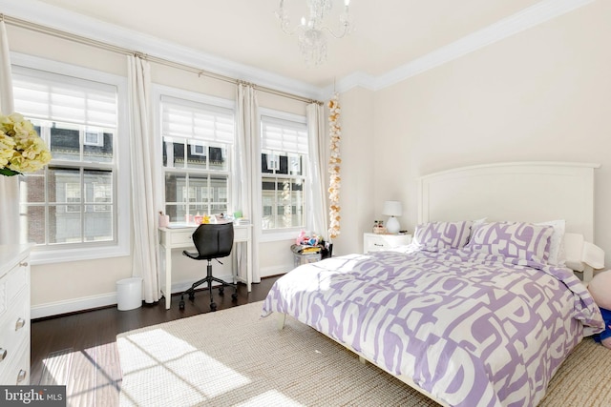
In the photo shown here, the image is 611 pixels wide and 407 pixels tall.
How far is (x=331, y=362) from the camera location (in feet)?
6.66

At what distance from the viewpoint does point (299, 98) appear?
4676mm

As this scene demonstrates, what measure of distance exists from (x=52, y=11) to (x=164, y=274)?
2.89 meters

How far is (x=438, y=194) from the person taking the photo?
3670 millimetres

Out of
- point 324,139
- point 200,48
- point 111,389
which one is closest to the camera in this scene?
point 111,389

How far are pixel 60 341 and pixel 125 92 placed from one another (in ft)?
8.33

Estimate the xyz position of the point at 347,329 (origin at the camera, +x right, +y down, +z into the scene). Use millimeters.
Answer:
(261, 773, 1786)

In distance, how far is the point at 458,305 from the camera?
153 cm

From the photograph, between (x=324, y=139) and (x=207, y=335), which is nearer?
(x=207, y=335)

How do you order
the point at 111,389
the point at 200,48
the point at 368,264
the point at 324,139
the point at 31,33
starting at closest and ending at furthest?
the point at 111,389
the point at 368,264
the point at 31,33
the point at 200,48
the point at 324,139

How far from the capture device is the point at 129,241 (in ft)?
10.8

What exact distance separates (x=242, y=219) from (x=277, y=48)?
221 cm

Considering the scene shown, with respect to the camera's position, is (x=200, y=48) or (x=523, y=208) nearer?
(x=523, y=208)

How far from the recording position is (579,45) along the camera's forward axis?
8.86ft

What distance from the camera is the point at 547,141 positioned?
9.44ft

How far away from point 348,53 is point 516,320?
3.40 m

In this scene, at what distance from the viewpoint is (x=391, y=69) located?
164 inches

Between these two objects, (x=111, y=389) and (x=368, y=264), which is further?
(x=368, y=264)

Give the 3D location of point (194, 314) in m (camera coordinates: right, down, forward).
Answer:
(-1.14, 1.14, 2.99)

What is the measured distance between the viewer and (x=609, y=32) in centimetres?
255

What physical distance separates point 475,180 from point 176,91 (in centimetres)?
375

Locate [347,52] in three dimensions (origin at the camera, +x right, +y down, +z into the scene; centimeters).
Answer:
(54, -192, 370)

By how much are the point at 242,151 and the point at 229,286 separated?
1803 millimetres
